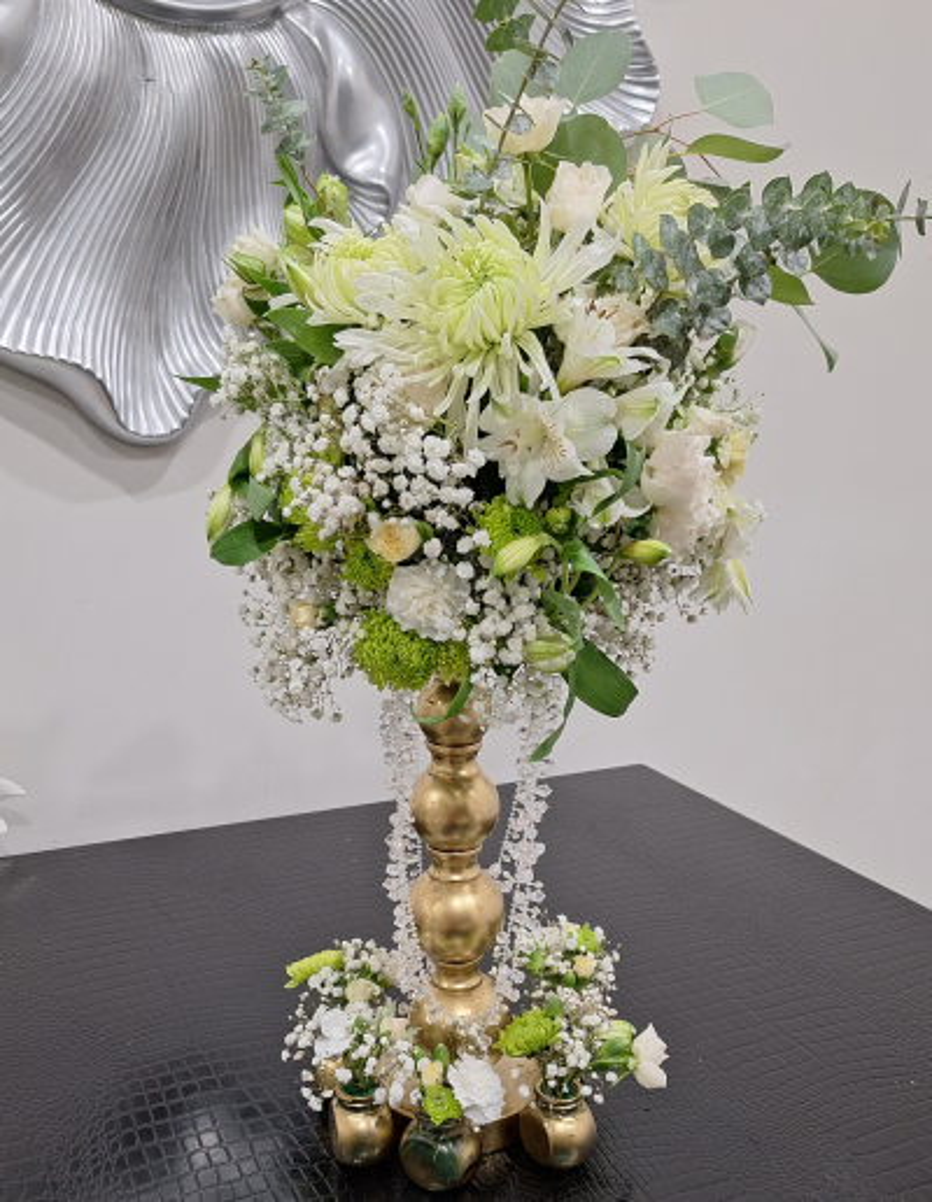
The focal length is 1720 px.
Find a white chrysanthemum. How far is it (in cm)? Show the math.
Position in the image: (474, 308)
Edges: (350, 364), (613, 243)
Span in the image = √((613 - 350)² + (364 - 243)²) = 289 px
Physical span ≈ 14.6 cm
Distance = focal length · physical span / span in the image = 1720 · 14.6 / 289 = 86.9 cm
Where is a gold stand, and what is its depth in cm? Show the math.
Position in the image: (460, 895)
Edges: (436, 681), (483, 1147)
Span in the image = √((483 - 436)² + (1147 - 681)²) = 468 px
Physical span ≈ 27.6 cm
Distance = focal length · physical span / span in the image = 1720 · 27.6 / 468 = 101.4 cm
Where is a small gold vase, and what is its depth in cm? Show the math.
Position in the image: (558, 1130)
Edges: (534, 1091), (583, 1158)
Span in the image = √((583 - 534)² + (1158 - 1091)²) = 83 px
Physical span ≈ 4.8 cm
Distance = focal length · physical span / span in the image = 1720 · 4.8 / 83 = 99.5 cm
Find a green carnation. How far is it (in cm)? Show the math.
Position in the image: (406, 655)
Edges: (357, 644), (467, 669)
Span in the image = √((467 - 357)² + (669 - 644)²) = 113 px
Physical span ≈ 5.9 cm
Distance = focal length · physical span / span in the image = 1720 · 5.9 / 113 = 89.8 cm
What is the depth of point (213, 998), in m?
1.177
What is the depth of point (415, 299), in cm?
86.8
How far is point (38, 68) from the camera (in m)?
1.351
